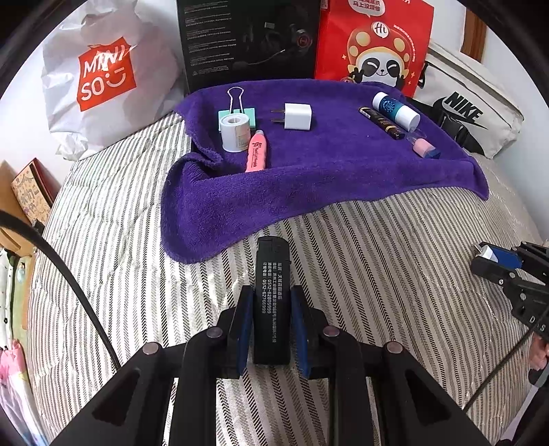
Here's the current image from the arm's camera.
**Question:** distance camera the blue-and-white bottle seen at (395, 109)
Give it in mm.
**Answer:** 230 mm

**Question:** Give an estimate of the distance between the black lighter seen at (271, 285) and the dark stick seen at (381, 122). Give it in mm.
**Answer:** 261 mm

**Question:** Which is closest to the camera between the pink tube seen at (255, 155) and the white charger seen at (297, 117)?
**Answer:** the pink tube

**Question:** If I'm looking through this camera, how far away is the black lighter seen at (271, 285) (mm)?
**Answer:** 119 mm

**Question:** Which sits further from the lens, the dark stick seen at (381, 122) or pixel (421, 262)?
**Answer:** the dark stick seen at (381, 122)

